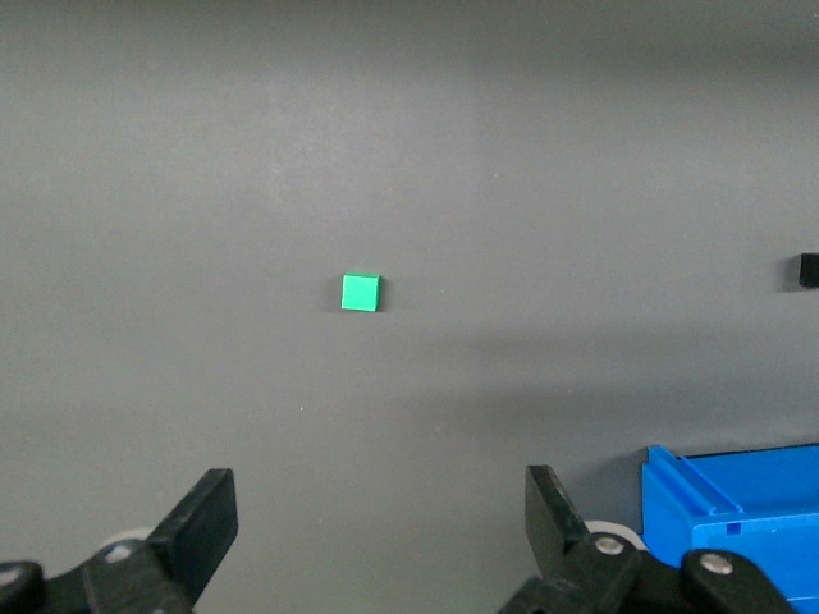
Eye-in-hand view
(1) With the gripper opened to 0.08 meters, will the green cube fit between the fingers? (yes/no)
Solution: yes
